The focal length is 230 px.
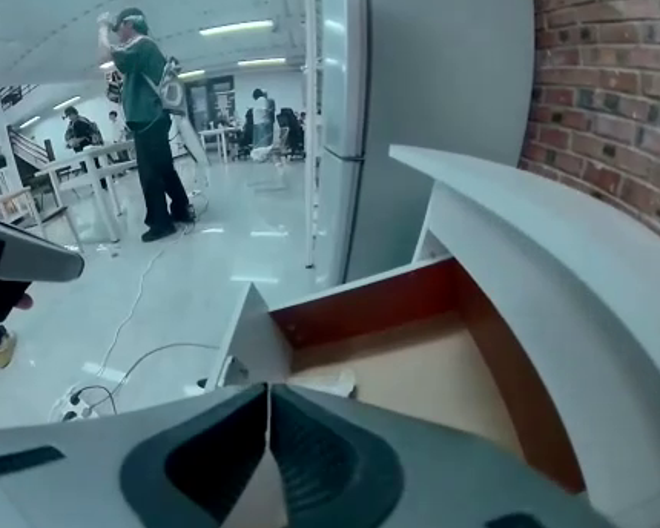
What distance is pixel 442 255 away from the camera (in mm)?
303

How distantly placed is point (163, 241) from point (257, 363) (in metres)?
1.710

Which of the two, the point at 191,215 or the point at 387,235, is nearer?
the point at 387,235

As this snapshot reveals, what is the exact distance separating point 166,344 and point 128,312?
1.176 ft

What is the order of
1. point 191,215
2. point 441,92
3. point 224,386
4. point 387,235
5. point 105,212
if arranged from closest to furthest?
1. point 224,386
2. point 441,92
3. point 387,235
4. point 105,212
5. point 191,215

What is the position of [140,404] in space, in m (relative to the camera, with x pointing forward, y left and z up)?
(0.548, 0.630, -0.494)

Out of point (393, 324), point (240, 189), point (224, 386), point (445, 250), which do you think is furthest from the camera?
point (240, 189)

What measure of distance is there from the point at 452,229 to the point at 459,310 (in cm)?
14.8

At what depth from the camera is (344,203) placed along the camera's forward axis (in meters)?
0.611

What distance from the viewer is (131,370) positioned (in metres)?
0.639

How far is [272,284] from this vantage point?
46.96 inches

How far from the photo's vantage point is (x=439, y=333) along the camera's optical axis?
1.056 ft

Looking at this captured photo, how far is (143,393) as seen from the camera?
0.585 m

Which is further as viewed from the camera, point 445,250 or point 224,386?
point 445,250

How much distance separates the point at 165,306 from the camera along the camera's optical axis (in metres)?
0.958

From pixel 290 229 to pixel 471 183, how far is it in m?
1.684

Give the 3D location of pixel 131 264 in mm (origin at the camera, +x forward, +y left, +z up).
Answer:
(1200, 1322, 7)

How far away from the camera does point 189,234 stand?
161.2 cm

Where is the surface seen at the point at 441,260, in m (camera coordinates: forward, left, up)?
(0.299, -0.144, 0.006)

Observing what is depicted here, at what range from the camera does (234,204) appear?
86.89 inches

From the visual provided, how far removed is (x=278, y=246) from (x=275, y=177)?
6.900 ft

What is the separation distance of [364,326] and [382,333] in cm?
3.1

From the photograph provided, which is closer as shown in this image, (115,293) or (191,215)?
(115,293)
